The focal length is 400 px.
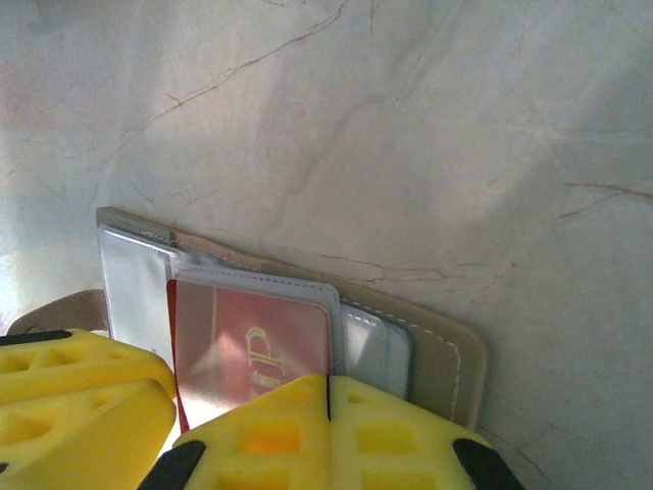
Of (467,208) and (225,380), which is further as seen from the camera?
(225,380)

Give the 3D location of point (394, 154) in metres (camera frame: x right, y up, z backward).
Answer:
(0.014, 0.018, -0.078)

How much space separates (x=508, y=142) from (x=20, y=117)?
24.0 centimetres

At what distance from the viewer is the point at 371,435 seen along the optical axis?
7.1cm

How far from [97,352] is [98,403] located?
0.022 meters

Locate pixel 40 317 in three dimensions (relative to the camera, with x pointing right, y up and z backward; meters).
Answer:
(-0.115, -0.029, -0.162)

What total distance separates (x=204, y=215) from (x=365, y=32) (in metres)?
0.072

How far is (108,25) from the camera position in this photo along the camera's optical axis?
0.436ft

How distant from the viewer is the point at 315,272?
0.098 m

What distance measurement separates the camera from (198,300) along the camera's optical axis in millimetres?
110

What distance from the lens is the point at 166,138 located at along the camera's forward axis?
4.97 inches

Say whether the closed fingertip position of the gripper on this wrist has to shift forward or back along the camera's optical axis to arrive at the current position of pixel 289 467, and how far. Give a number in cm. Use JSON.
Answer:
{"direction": "back", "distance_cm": 3.5}

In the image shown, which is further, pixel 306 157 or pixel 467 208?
pixel 306 157

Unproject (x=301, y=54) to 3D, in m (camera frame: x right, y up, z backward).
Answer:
(-0.004, 0.041, -0.086)

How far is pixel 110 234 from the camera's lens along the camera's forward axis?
0.497ft

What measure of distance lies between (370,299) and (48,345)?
10.1 centimetres

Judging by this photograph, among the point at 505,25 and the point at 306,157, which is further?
the point at 306,157

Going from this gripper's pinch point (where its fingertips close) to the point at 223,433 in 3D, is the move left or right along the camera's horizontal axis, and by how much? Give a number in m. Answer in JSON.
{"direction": "left", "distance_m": 0.018}

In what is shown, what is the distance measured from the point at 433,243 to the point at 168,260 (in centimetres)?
8.7

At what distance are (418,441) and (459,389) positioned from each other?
16mm

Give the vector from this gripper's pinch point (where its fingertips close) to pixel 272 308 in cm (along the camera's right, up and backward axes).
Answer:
(-1.3, 2.0, -0.3)

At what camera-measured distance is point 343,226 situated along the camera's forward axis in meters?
0.090

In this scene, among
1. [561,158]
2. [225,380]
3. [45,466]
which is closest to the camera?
[561,158]

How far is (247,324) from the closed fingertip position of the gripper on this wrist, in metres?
0.027

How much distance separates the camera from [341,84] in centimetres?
8.2

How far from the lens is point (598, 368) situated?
0.064 metres

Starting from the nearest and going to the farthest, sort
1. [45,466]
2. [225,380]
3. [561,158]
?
[561,158] < [45,466] < [225,380]
